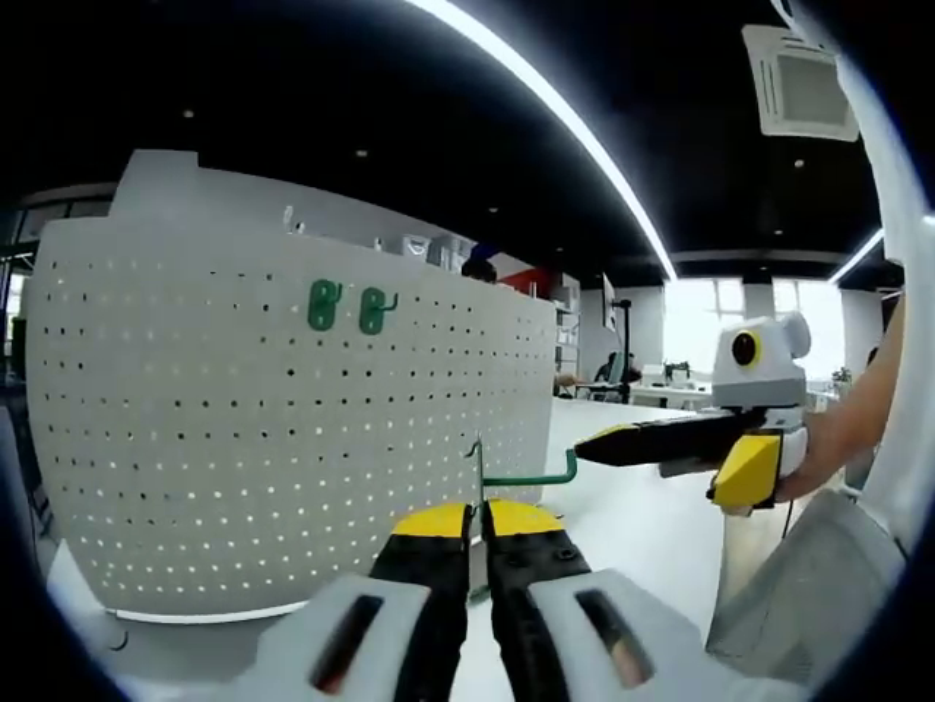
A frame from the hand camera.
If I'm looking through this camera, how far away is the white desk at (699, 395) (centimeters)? 260.8 centimeters
